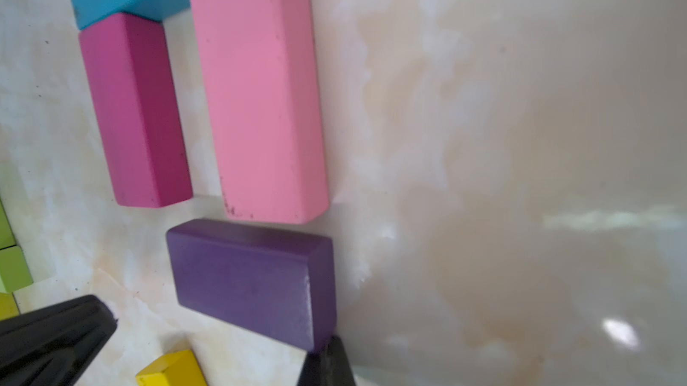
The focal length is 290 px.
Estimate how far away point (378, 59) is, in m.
0.071
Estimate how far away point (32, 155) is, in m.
0.176
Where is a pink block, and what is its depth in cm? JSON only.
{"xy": [125, 52], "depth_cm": 9.3}
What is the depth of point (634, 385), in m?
0.061
